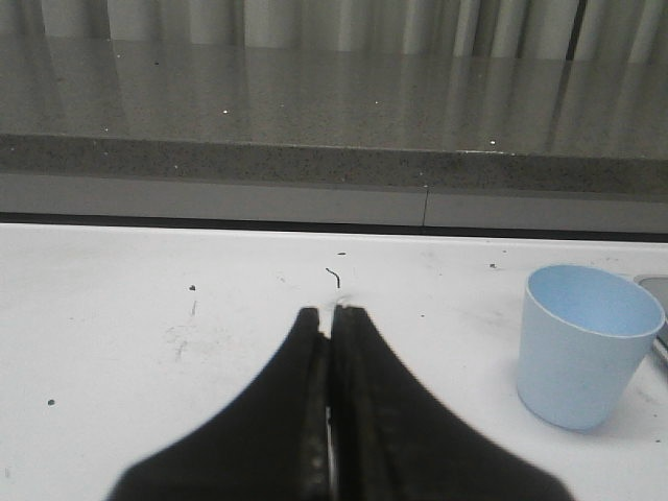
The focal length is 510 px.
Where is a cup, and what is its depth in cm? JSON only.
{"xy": [585, 346], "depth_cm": 28.7}
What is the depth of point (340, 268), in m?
0.480
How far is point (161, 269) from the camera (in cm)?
46.7
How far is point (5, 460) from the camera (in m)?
0.285
